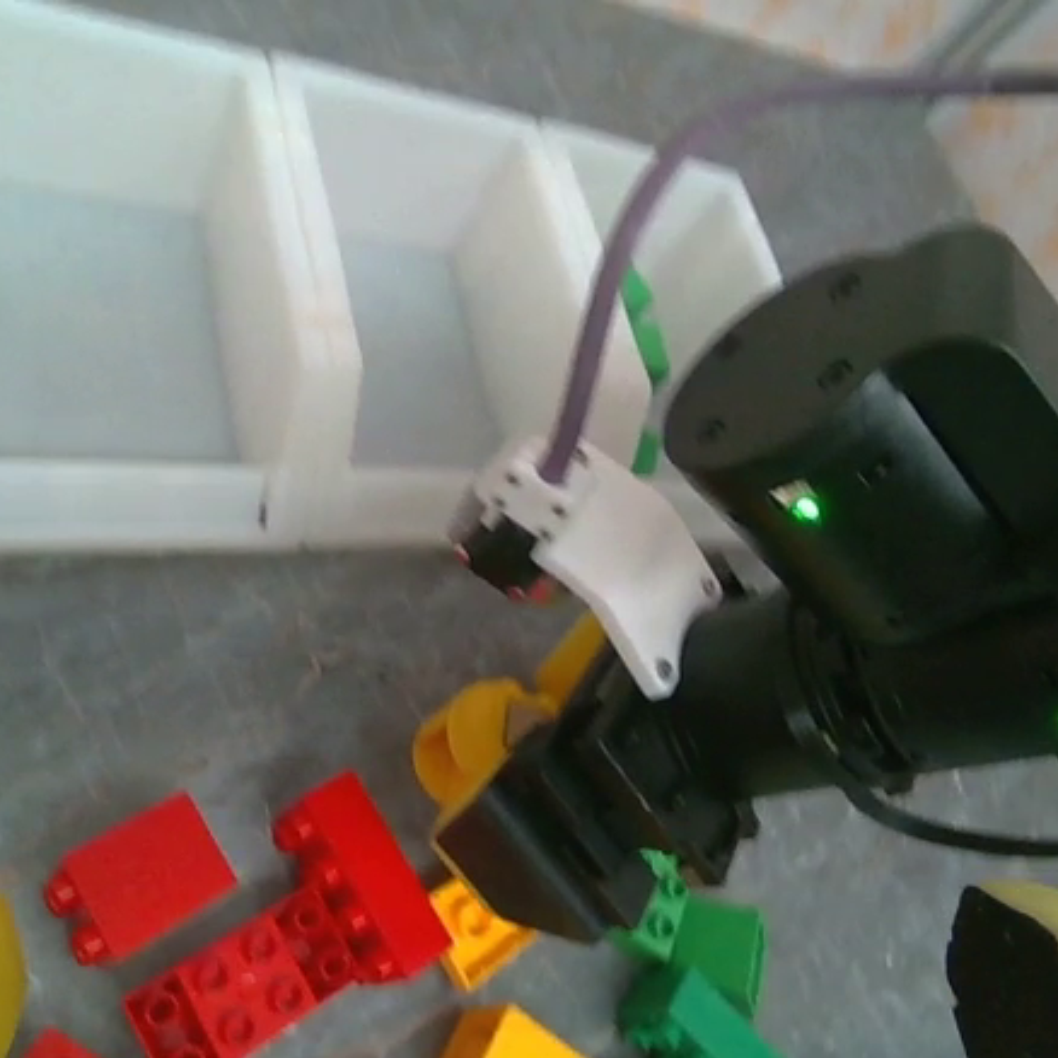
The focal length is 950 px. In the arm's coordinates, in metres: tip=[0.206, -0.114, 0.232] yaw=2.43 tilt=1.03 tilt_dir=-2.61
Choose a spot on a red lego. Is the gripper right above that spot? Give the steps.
Red lego: pixel (153, 870)
Spot straight below the gripper: (112, 1036)
Offset right in the image ≈ -0.001 m
Offset up in the image ≈ 0.040 m
Image right, in the arm's axes = (cos(yaw), sin(yaw)) = (cos(2.43), sin(2.43)) = (-0.757, 0.653)
Image up, in the arm's axes = (-sin(yaw), cos(yaw)) = (-0.653, -0.757)
Move = offset right · image right + offset up · image up = -0.001 · (-0.757, 0.653) + 0.040 · (-0.653, -0.757) = (-0.025, -0.031) m
New position = tip + move = (0.206, -0.114) + (-0.025, -0.031) = (0.181, -0.145) m
Distance to move = √((-0.025)² + (-0.031)²) = 0.040 m
Lined up (within 0.02 m)? 0.040 ≥ 0.02, so no
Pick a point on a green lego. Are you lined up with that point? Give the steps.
Green lego: pixel (679, 1020)
Spot straight below the gripper: (112, 1036)
Offset right in the image ≈ 0.177 m
Offset up in the image ≈ 0.007 m
Image right, in the arm's axes = (cos(yaw), sin(yaw)) = (cos(2.43), sin(2.43)) = (-0.757, 0.653)
Image up, in the arm's axes = (-sin(yaw), cos(yaw)) = (-0.653, -0.757)
Move = offset right · image right + offset up · image up = 0.177 · (-0.757, 0.653) + 0.007 · (-0.653, -0.757) = (-0.139, 0.110) m
New position = tip + move = (0.206, -0.114) + (-0.139, 0.110) = (0.067, -0.004) m
Distance to move = √((-0.139)² + 0.110²) = 0.177 m
Lined up (within 0.02 m)? 0.177 ≥ 0.02, so no
